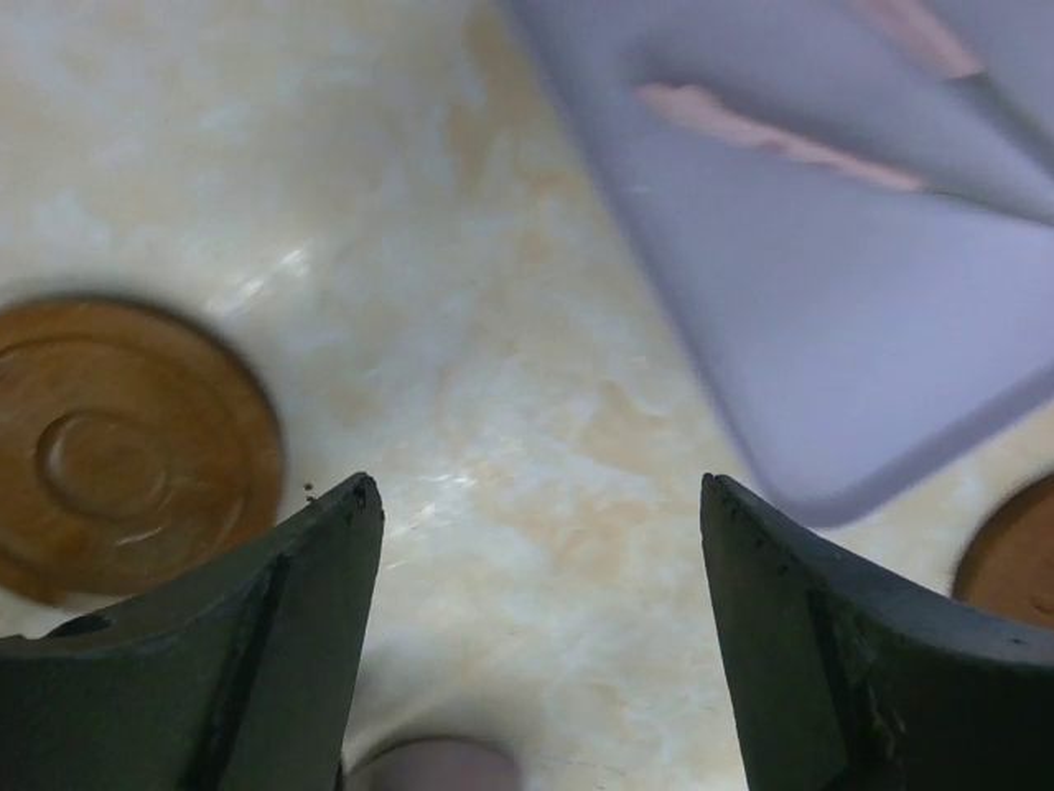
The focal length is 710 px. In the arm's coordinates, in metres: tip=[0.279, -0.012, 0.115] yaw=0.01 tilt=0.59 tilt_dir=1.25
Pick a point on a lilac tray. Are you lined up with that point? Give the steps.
Lilac tray: pixel (893, 317)
Spot straight below the gripper: (475, 362)
Error right in the picture: about 0.156 m
Error up in the picture: about 0.011 m
Picture right, in the arm's axes = (cos(yaw), sin(yaw)) = (cos(0.01), sin(0.01)) = (1.000, 0.010)
Picture up, in the arm's axes = (-sin(yaw), cos(yaw)) = (-0.010, 1.000)
Move = error right * picture right + error up * picture up = 0.156 * (1.000, 0.010) + 0.011 * (-0.010, 1.000) = (0.156, 0.013) m
Target = tip + move = (0.279, -0.012) + (0.156, 0.013) = (0.435, 0.001) m
Length of the move = sqrt(0.156^2 + 0.013^2) = 0.157 m
Lined up (within 0.02 m)? 0.157 >= 0.02, so no
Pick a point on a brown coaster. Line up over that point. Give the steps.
Brown coaster: pixel (93, 460)
Spot straight below the gripper: (475, 362)
Error right in the picture: about -0.122 m
Error up in the picture: about -0.025 m
Picture right, in the arm's axes = (cos(yaw), sin(yaw)) = (cos(0.01), sin(0.01)) = (1.000, 0.010)
Picture up, in the arm's axes = (-sin(yaw), cos(yaw)) = (-0.010, 1.000)
Move = error right * picture right + error up * picture up = -0.122 * (1.000, 0.010) + (-0.025) * (-0.010, 1.000) = (-0.122, -0.026) m
Target = tip + move = (0.279, -0.012) + (-0.122, -0.026) = (0.157, -0.038) m
Length of the move = sqrt((-0.122)^2 + (-0.026)^2) = 0.125 m
Lined up to begin with (within 0.02 m)? 0.125 >= 0.02, so no
